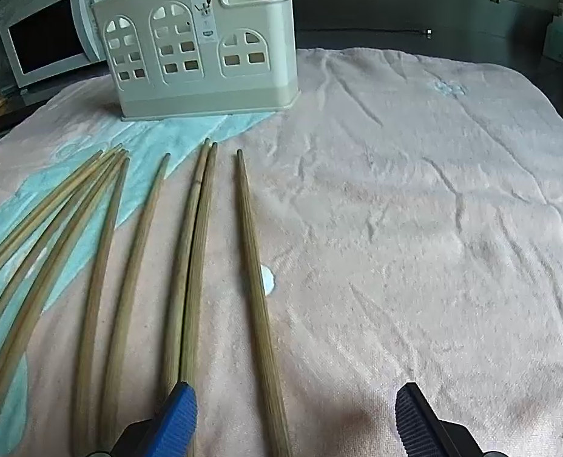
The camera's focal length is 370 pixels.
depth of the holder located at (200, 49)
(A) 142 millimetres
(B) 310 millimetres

B

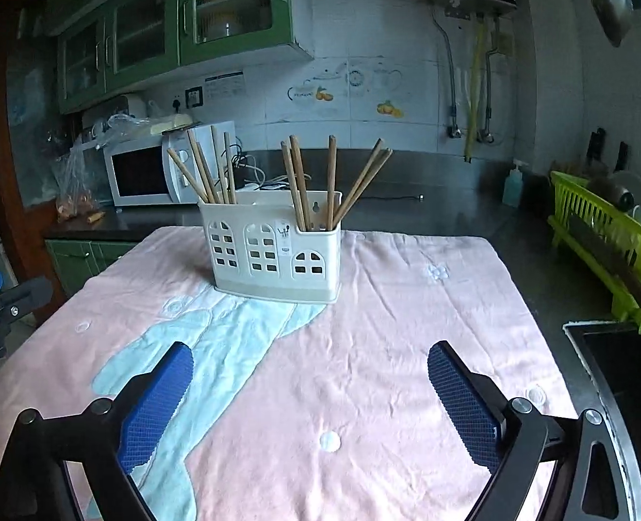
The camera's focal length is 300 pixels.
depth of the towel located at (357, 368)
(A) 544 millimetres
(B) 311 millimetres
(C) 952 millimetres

B

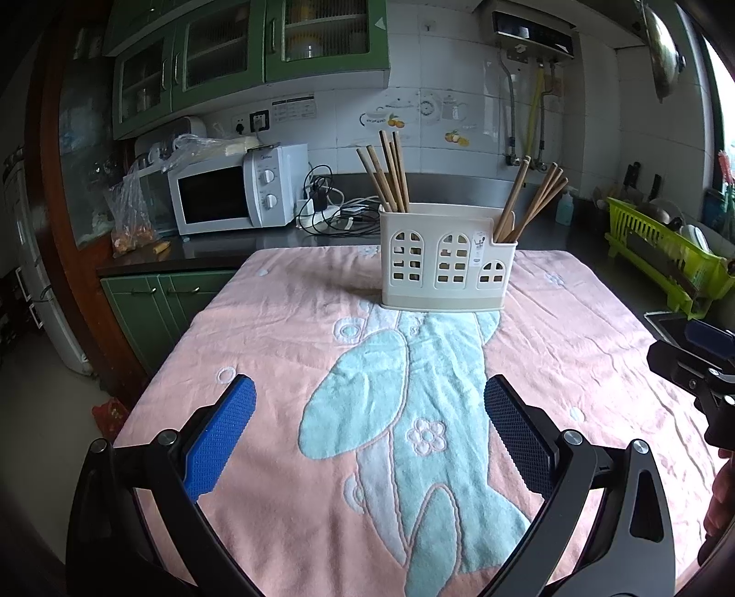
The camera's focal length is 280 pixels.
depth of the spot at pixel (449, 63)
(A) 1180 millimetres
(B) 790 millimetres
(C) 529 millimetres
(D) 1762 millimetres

B

